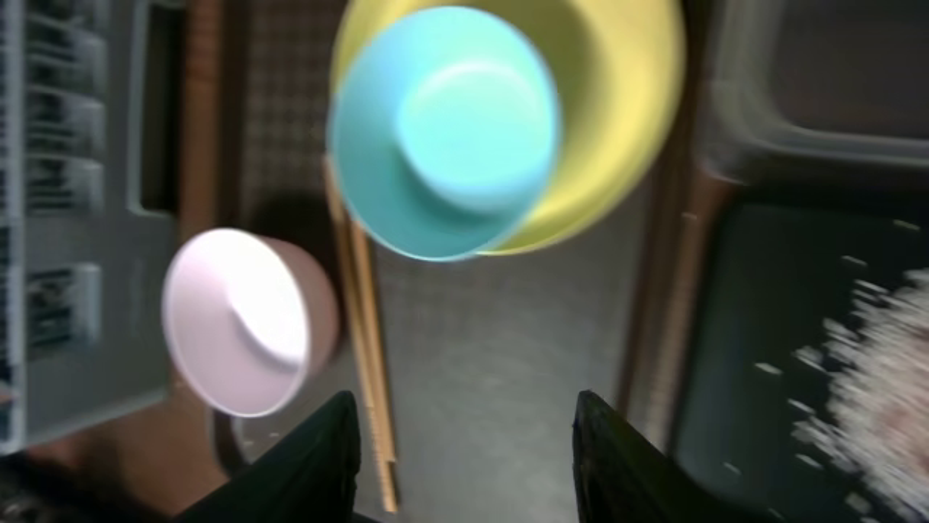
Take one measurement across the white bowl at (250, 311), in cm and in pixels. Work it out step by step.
True size ≈ 11.7 cm
Opposite edges: (163, 323), (337, 323)
Apparent size = 337 - 163 = 174 px
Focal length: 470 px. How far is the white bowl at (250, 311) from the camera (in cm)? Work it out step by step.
Distance from the camera = focal length · true size / apparent size = 470 · 11.7 / 174 = 31.6 cm
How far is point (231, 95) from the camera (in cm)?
33.3
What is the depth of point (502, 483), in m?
0.291
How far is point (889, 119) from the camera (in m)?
0.201
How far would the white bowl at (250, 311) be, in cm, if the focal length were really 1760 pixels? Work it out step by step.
Distance from the camera = focal length · true size / apparent size = 1760 · 11.7 / 174 = 118.3 cm
